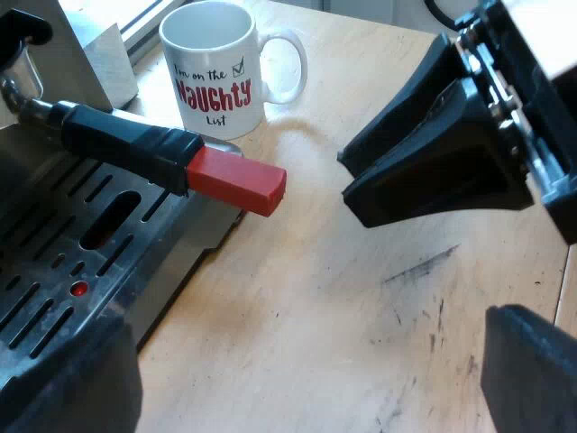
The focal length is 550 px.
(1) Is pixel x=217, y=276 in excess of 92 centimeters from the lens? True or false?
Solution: false
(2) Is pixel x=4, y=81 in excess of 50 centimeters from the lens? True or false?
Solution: false
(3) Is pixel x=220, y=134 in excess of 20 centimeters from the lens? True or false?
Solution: true
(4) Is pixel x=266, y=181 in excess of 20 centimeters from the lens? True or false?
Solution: true
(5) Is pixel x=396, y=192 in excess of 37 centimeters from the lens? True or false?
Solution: false
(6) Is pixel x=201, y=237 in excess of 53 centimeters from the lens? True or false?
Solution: false
